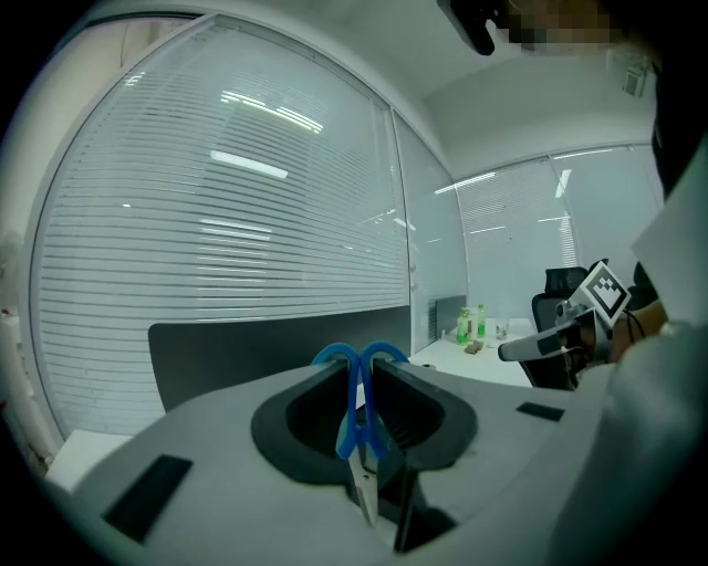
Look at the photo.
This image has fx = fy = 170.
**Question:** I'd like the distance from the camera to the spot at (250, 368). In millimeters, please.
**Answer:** 284 millimeters

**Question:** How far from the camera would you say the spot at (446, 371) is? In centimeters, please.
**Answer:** 54.2 centimeters

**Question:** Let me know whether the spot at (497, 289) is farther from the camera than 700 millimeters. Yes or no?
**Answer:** yes

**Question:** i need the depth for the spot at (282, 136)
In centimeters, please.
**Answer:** 39.1 centimeters

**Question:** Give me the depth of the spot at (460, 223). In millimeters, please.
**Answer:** 1653 millimeters

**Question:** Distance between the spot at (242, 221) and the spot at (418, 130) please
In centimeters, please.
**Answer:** 159.3 centimeters

